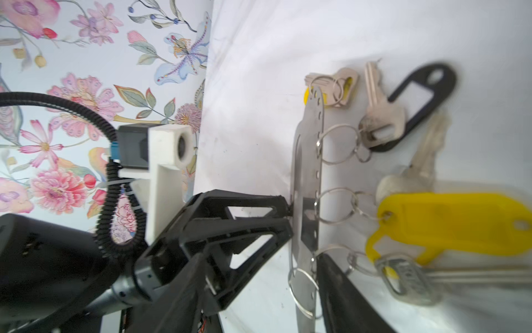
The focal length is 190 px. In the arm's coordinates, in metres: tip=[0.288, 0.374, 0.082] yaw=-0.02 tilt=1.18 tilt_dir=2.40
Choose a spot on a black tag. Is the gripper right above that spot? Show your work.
Black tag: at (417, 95)
Where the gripper would land: (341, 246)
Offset right in the picture ≈ 0.053 m
Offset up in the picture ≈ 0.079 m
Picture right, in the arm's axes = (cos(yaw), sin(yaw)) = (cos(-0.02), sin(-0.02)) = (1.000, -0.020)
Picture up, in the arm's axes = (-sin(yaw), cos(yaw)) = (0.020, 1.000)
Move = offset right × picture right + offset up × picture up = 0.053 × (1.000, -0.020) + 0.079 × (0.020, 1.000) = (0.055, 0.078) m
Goal = tip + move = (0.288, 0.374) + (0.055, 0.078) = (0.343, 0.452) m
Distance to move = √(0.055² + 0.078²) = 0.095 m
Lined up (within 0.02 m)? 0.095 ≥ 0.02, so no
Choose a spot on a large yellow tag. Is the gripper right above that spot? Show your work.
Large yellow tag: at (449, 222)
Where the gripper would land: (341, 246)
Offset right in the picture ≈ 0.061 m
Offset up in the picture ≈ 0.022 m
Picture right, in the arm's axes = (cos(yaw), sin(yaw)) = (cos(-0.02), sin(-0.02)) = (1.000, -0.020)
Picture up, in the arm's axes = (-sin(yaw), cos(yaw)) = (0.020, 1.000)
Move = offset right × picture right + offset up × picture up = 0.061 × (1.000, -0.020) + 0.022 × (0.020, 1.000) = (0.061, 0.021) m
Goal = tip + move = (0.288, 0.374) + (0.061, 0.021) = (0.349, 0.395) m
Distance to move = √(0.061² + 0.021²) = 0.065 m
Lined up (within 0.02 m)? 0.065 ≥ 0.02, so no
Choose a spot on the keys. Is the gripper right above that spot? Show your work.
Keys: at (377, 112)
Where the gripper would land: (341, 246)
Offset right in the picture ≈ 0.033 m
Offset up in the picture ≈ 0.078 m
Picture right, in the arm's axes = (cos(yaw), sin(yaw)) = (cos(-0.02), sin(-0.02)) = (1.000, -0.020)
Picture up, in the arm's axes = (-sin(yaw), cos(yaw)) = (0.020, 1.000)
Move = offset right × picture right + offset up × picture up = 0.033 × (1.000, -0.020) + 0.078 × (0.020, 1.000) = (0.035, 0.077) m
Goal = tip + move = (0.288, 0.374) + (0.035, 0.077) = (0.323, 0.451) m
Distance to move = √(0.035² + 0.077²) = 0.085 m
Lined up (within 0.02 m)? 0.085 ≥ 0.02, so no
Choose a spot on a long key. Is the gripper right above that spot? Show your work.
Long key: at (409, 277)
Where the gripper would land: (341, 246)
Offset right in the picture ≈ 0.040 m
Offset up in the picture ≈ -0.004 m
Picture right, in the arm's axes = (cos(yaw), sin(yaw)) = (cos(-0.02), sin(-0.02)) = (1.000, -0.020)
Picture up, in the arm's axes = (-sin(yaw), cos(yaw)) = (0.020, 1.000)
Move = offset right × picture right + offset up × picture up = 0.040 × (1.000, -0.020) + (-0.004) × (0.020, 1.000) = (0.040, -0.005) m
Goal = tip + move = (0.288, 0.374) + (0.040, -0.005) = (0.328, 0.369) m
Distance to move = √(0.040² + (-0.005)²) = 0.040 m
Lined up (within 0.02 m)? 0.040 ≥ 0.02, so no
